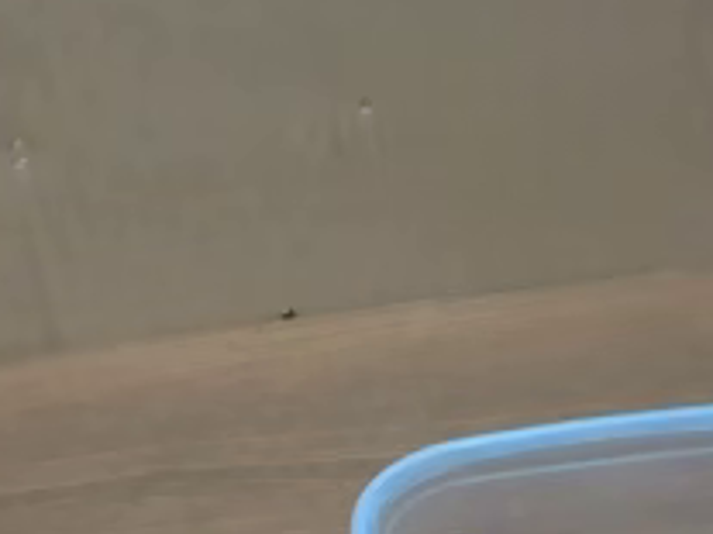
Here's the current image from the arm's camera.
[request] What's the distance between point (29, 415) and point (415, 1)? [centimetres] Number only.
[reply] 29.4
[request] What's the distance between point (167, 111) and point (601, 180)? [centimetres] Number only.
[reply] 23.6
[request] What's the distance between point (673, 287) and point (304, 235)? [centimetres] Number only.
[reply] 19.7
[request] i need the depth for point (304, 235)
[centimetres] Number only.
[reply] 63.0
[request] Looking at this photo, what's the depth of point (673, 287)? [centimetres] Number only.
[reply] 61.3
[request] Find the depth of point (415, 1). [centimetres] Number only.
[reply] 58.8
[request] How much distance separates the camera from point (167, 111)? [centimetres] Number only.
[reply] 60.4
